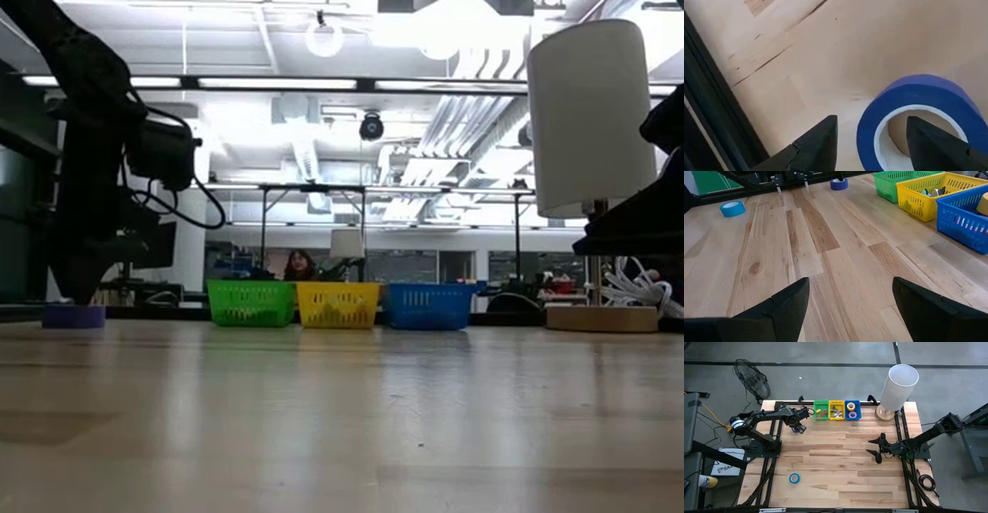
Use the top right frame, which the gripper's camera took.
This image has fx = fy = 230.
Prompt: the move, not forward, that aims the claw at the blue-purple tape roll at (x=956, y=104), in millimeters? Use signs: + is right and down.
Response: [33, -18]

